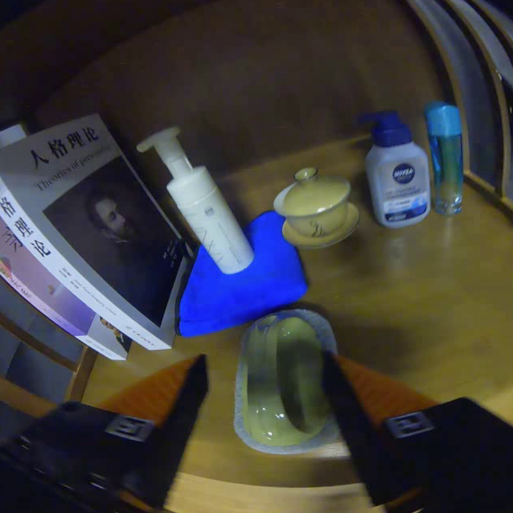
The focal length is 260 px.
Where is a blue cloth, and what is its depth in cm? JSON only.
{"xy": [227, 299], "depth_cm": 24.2}
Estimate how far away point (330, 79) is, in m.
0.214
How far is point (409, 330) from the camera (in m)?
0.173
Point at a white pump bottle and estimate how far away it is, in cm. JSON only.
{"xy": [194, 192], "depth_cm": 22.0}
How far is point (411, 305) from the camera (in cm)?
18.8
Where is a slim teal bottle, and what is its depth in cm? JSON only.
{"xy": [441, 114], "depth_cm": 15.5}
